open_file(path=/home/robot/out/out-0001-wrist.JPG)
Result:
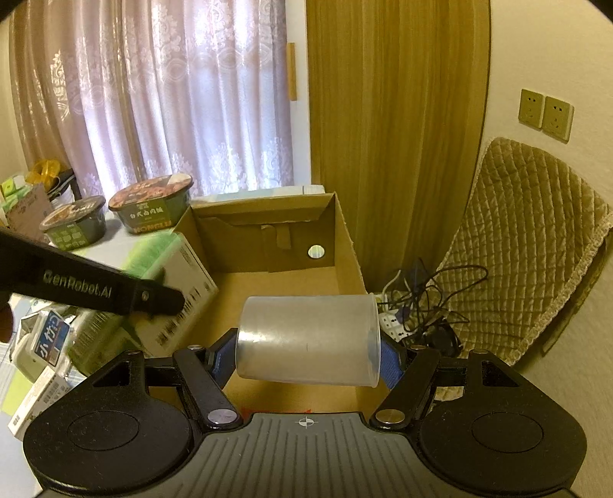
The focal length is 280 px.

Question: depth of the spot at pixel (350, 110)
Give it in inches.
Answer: 24.2in

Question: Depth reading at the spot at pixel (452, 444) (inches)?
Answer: 1.7in

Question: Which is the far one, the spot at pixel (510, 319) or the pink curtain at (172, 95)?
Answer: the pink curtain at (172, 95)

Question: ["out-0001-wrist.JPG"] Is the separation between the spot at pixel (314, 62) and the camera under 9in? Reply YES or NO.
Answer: NO

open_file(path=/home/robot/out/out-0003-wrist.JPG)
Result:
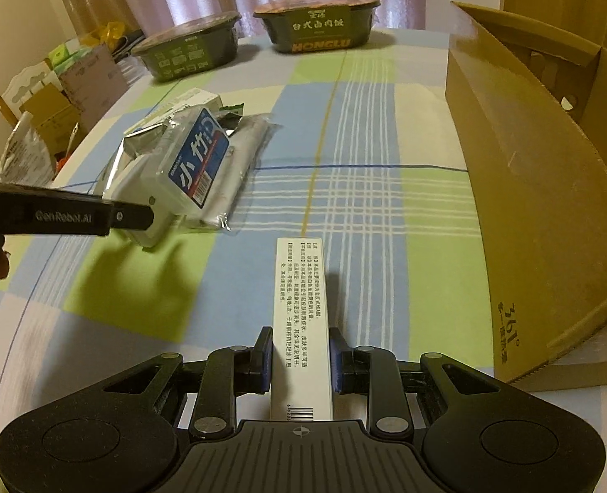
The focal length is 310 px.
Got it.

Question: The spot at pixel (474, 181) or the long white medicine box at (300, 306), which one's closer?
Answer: the long white medicine box at (300, 306)

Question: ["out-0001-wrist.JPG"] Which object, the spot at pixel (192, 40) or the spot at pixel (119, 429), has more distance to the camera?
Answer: the spot at pixel (192, 40)

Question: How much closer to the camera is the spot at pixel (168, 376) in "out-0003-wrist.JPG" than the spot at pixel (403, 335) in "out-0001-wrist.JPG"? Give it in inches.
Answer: 23.6in

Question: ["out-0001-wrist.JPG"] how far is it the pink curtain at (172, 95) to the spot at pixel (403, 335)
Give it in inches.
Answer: 60.3in

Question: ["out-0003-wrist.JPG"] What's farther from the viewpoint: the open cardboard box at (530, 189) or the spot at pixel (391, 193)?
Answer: the spot at pixel (391, 193)

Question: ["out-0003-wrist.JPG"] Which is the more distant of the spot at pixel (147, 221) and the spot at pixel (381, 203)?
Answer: the spot at pixel (381, 203)

